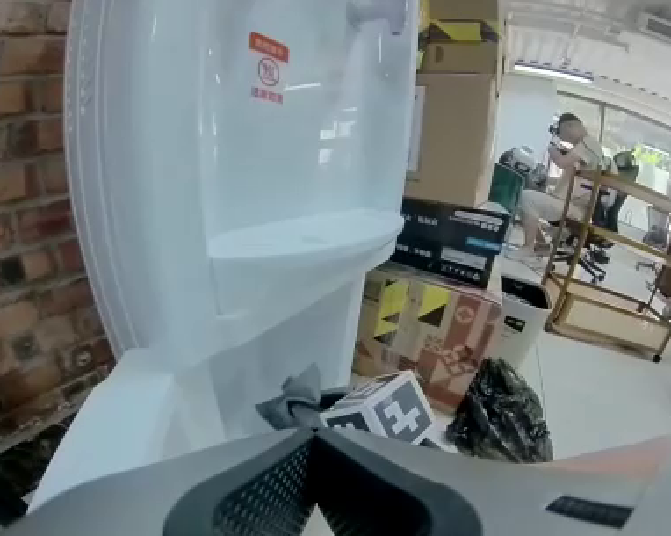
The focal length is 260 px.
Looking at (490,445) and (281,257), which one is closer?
(281,257)

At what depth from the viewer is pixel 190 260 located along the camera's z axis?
11.2 centimetres

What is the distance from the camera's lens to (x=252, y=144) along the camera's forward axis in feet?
0.586

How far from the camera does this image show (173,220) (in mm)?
101

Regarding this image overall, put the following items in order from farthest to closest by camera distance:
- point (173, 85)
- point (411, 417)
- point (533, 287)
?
point (533, 287)
point (411, 417)
point (173, 85)

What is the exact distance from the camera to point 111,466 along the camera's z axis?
0.228 feet

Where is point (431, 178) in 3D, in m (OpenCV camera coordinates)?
(0.182, -0.171, 0.483)

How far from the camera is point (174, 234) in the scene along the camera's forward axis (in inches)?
4.07

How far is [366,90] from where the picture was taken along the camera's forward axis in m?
0.269

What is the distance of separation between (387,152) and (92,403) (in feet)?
1.137

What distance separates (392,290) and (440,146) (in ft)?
0.960

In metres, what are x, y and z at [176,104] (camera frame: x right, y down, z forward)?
(-0.062, -0.066, 0.087)

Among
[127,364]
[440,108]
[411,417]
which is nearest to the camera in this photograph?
[127,364]

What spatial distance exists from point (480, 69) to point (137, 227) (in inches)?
22.64

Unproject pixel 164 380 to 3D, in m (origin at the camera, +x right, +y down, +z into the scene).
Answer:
(-0.089, 0.058, 0.116)

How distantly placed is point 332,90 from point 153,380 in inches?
10.87

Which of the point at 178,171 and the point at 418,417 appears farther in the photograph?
the point at 418,417

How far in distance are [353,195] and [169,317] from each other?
0.799ft

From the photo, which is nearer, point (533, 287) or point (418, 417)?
point (418, 417)

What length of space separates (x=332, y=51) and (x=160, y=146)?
8.56 inches

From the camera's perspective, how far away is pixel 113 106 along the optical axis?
0.084 m

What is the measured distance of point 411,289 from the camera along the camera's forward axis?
0.520m

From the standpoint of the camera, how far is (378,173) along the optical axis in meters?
0.312
